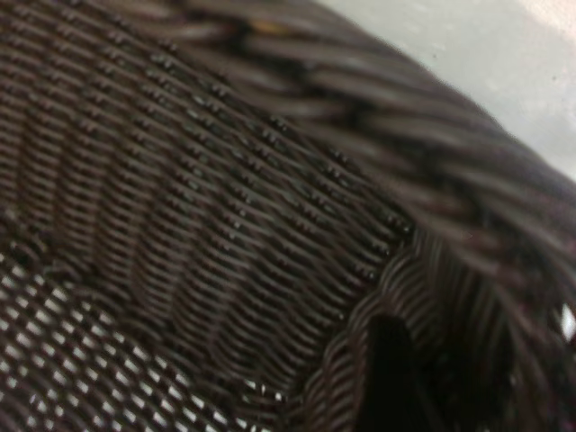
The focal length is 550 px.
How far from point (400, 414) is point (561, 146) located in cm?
11.5

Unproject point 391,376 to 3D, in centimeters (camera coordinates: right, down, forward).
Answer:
(1.9, 2.8, 9.8)

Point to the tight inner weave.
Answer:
(226,207)

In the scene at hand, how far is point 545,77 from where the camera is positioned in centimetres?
16.1

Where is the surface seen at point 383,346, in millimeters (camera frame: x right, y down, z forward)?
(20, 25, 110)

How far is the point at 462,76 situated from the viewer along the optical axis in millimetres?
170

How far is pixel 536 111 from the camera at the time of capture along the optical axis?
0.542ft

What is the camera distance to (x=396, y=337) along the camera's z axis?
0.114 metres

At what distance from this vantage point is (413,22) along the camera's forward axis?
0.171 metres

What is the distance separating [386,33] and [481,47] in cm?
2.9

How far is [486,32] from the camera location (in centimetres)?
16.4

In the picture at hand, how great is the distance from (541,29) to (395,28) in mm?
42

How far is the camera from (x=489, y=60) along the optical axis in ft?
0.544

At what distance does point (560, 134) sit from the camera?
165 millimetres
